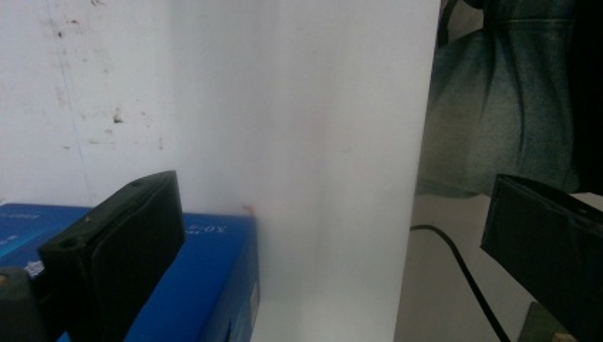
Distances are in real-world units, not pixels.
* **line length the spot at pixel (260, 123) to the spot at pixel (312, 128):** 4.2 centimetres
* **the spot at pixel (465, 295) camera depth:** 110.0 centimetres
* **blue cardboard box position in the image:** (221, 285)
